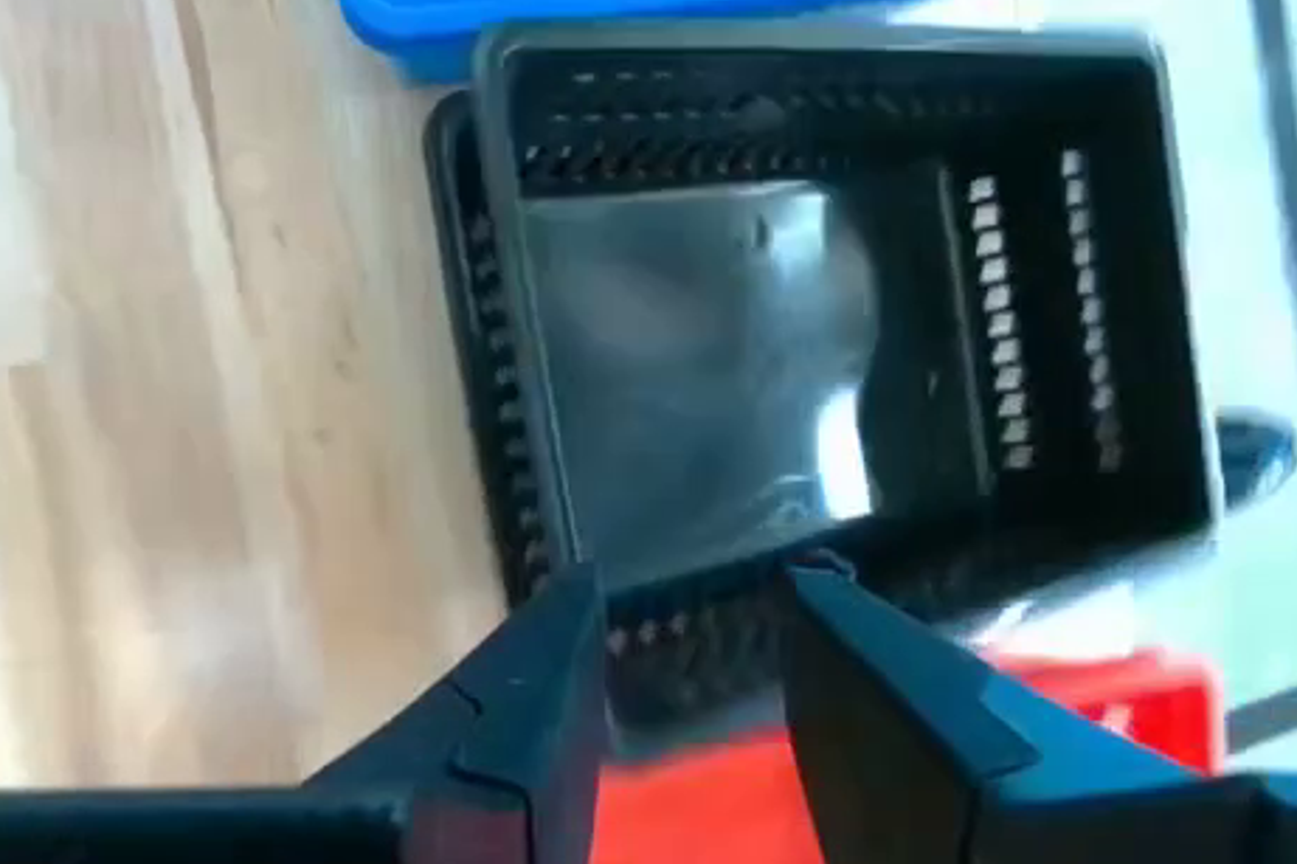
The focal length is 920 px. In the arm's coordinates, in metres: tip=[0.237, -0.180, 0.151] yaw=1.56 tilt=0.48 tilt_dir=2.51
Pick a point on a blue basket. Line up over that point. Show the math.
Blue basket: at (414, 21)
Going straight down, the gripper lands at: (484, 518)
Gap right in the picture ≈ -0.031 m
Gap up in the picture ≈ 0.089 m
Picture right, in the arm's axes = (cos(yaw), sin(yaw)) = (cos(1.56), sin(1.56)) = (0.011, 1.000)
Picture up, in the arm's axes = (-sin(yaw), cos(yaw)) = (-1.000, 0.011)
Move = gap right × picture right + gap up × picture up = -0.031 × (0.011, 1.000) + 0.089 × (-1.000, 0.011) = (-0.089, -0.030) m
New position = tip + move = (0.237, -0.180) + (-0.089, -0.030) = (0.148, -0.210) m
Length of the move = √((-0.089)² + (-0.030)²) = 0.094 m
Lined up before moving (within 0.02 m)? 0.094 ≥ 0.02, so no
